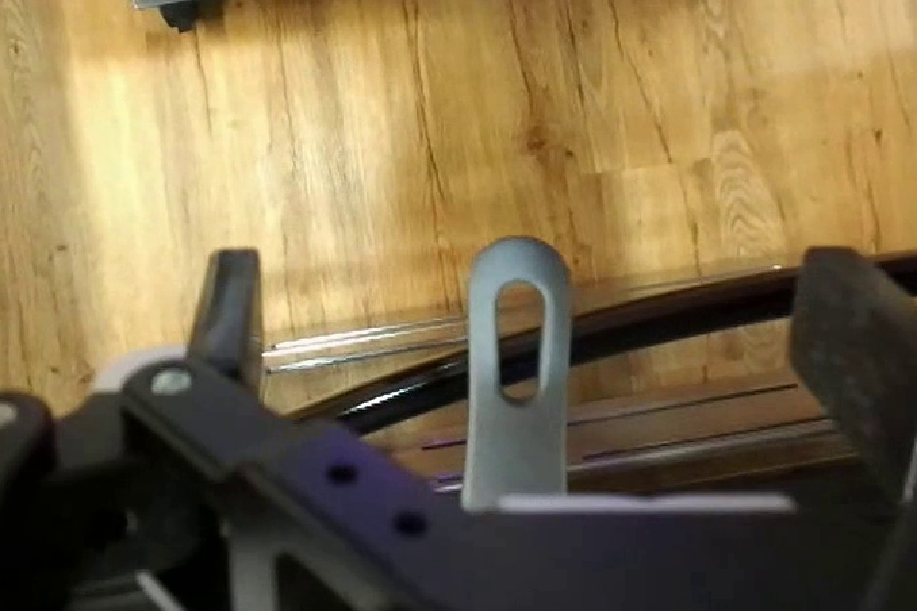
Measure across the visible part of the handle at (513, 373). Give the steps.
True size ≈ 2.7 cm
Opposite edges: (468, 372), (568, 375)
Size in the image = sqrt((568 - 468)^2 + (375 - 372)^2) = 100 px
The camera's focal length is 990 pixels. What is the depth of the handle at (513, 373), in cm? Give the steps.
Depth = focal length * true size / size in the image = 990 * 2.7 / 100 = 26.7 cm
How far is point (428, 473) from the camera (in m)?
0.437
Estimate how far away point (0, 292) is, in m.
1.241
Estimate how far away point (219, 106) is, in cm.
126.9
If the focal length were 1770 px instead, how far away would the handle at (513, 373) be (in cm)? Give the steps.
Depth = focal length * true size / size in the image = 1770 * 2.7 / 100 = 47.8 cm
